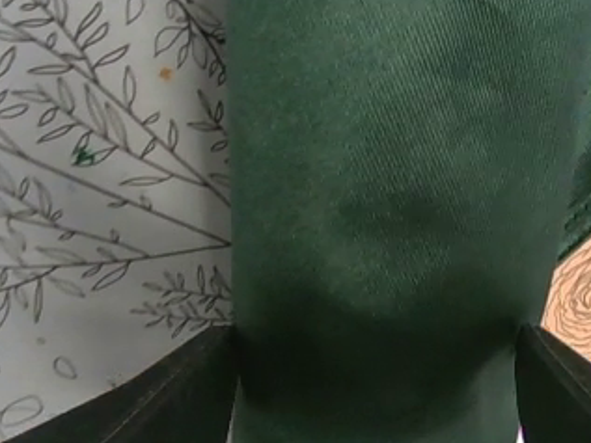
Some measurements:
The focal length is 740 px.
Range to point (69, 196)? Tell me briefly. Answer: 14.4 cm.
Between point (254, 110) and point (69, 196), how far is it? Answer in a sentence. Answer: They're about 4.3 cm apart.
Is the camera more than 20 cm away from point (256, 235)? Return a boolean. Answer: false
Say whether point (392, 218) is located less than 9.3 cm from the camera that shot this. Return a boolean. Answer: false
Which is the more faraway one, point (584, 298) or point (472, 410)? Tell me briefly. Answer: Probably point (584, 298).
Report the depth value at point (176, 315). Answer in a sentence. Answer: That's 15.9 cm.
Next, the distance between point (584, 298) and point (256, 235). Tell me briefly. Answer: Estimated: 9.3 cm.
